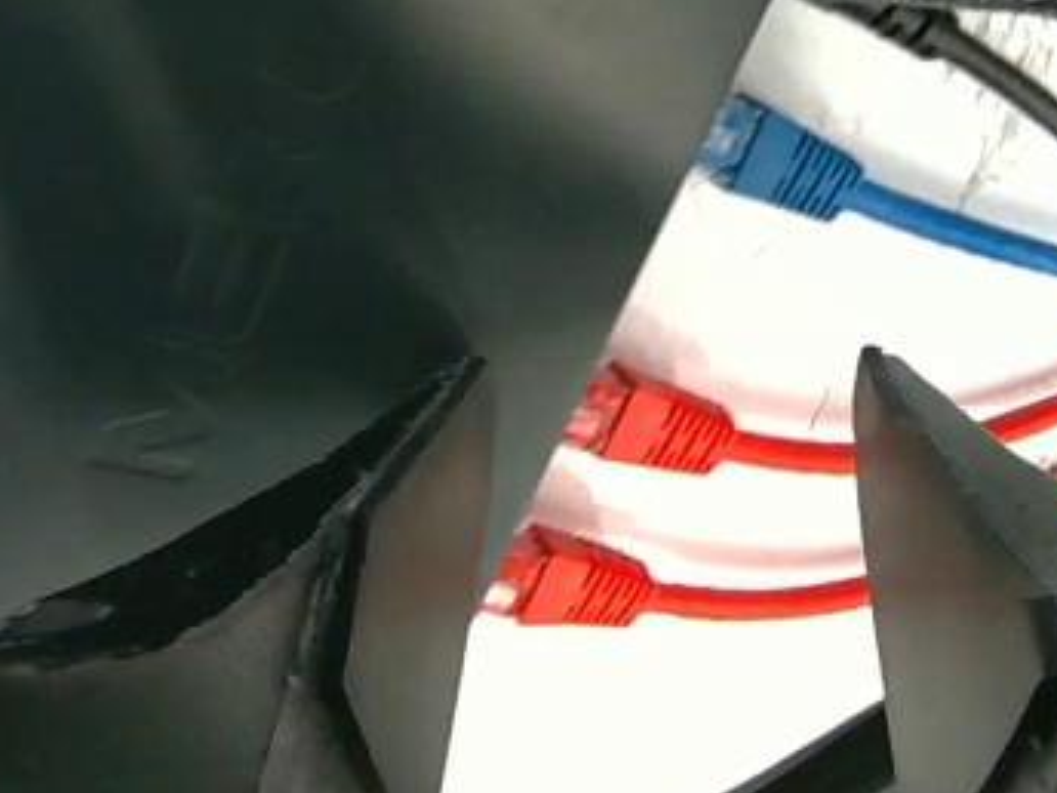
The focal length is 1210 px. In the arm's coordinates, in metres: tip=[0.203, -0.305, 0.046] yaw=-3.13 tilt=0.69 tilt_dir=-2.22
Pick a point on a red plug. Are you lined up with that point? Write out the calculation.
Red plug: pixel (637, 419)
Going straight down, the gripper lands at: (624, 350)
Offset right in the picture ~ 0.006 m
Offset up in the picture ~ -0.017 m
Picture right, in the arm's axes = (cos(yaw), sin(yaw)) = (cos(-3.13), sin(-3.13)) = (-1.000, -0.012)
Picture up, in the arm's axes = (-sin(yaw), cos(yaw)) = (0.012, -1.000)
Move = offset right * picture right + offset up * picture up = 0.006 * (-1.000, -0.012) + (-0.017) * (0.012, -1.000) = (-0.006, 0.017) m
Goal = tip + move = (0.203, -0.305) + (-0.006, 0.017) = (0.197, -0.288) m
Distance to move = sqrt((-0.006)**2 + 0.017**2) = 0.018 m
Lined up (within 0.02 m)? 0.018 < 0.02, so yes
